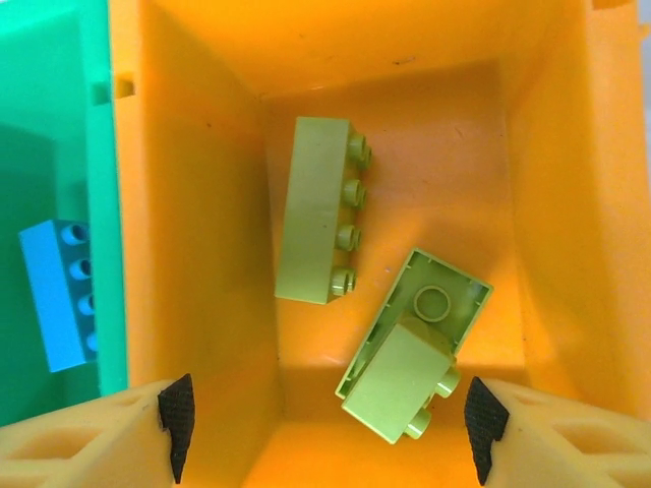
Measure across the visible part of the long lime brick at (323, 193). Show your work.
Physical span ≈ 6.3 cm
Edges: (311, 302), (333, 118)
Apparent span = √((333 − 311)² + (302 − 118)²) = 185 px
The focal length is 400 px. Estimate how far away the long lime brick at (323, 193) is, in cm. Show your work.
Depth = focal length × physical span ÷ apparent span = 400 × 6.3 ÷ 185 = 13.6 cm
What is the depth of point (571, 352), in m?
0.10
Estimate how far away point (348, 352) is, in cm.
16.7
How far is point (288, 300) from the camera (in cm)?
17.4
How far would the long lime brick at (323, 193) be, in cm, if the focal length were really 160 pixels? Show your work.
Depth = focal length × physical span ÷ apparent span = 160 × 6.3 ÷ 185 = 5.4 cm
